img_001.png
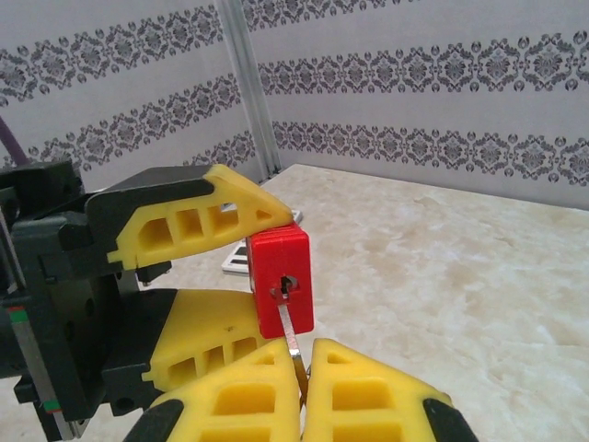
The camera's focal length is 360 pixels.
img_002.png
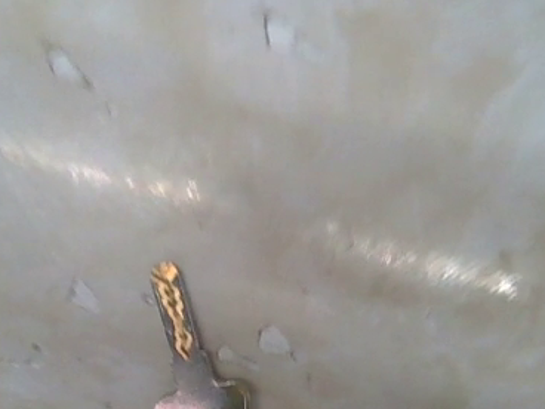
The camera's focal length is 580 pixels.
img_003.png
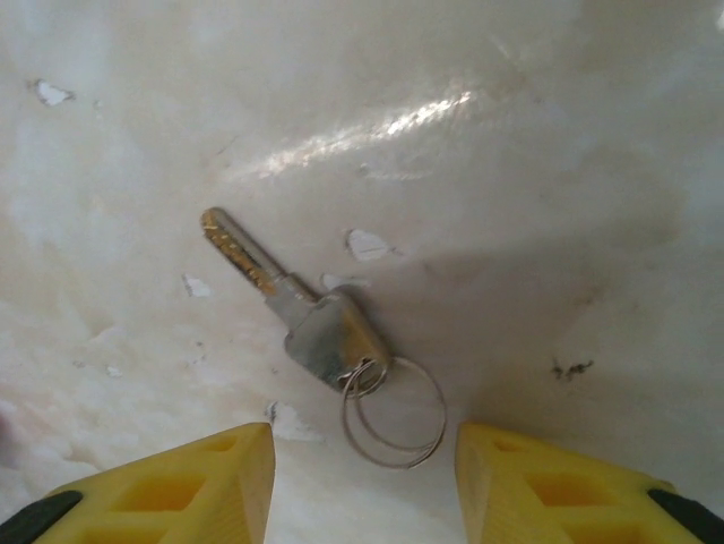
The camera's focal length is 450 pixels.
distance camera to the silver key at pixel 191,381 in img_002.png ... 139 mm
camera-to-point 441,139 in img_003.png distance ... 72 mm
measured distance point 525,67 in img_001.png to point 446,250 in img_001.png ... 270 mm
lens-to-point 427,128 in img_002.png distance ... 141 mm
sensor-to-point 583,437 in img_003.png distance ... 84 mm
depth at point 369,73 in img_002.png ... 141 mm
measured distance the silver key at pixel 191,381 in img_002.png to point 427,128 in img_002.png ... 83 mm
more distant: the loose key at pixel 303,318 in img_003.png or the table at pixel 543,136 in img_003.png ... the loose key
